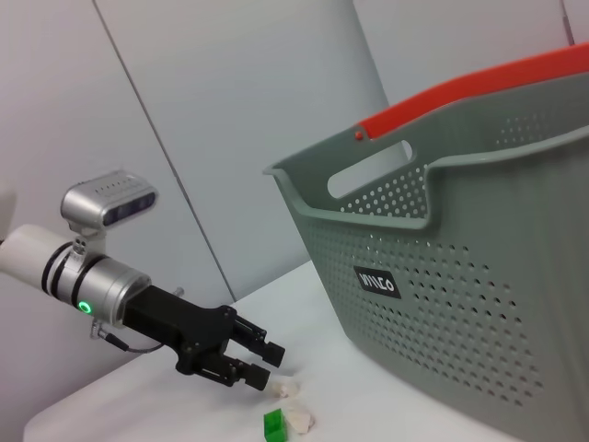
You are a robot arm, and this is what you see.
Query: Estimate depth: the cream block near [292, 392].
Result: I'd say 52.2 centimetres.
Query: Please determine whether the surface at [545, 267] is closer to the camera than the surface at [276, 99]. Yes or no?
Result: yes
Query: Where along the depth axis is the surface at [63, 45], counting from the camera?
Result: The depth is 71.9 centimetres.
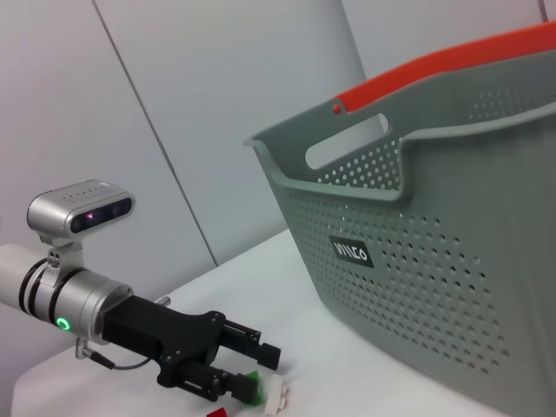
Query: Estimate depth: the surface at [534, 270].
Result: I'd say 25.4 centimetres.
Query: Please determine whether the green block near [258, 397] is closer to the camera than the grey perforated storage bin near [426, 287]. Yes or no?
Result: no
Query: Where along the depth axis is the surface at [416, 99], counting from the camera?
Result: The depth is 59.1 centimetres.
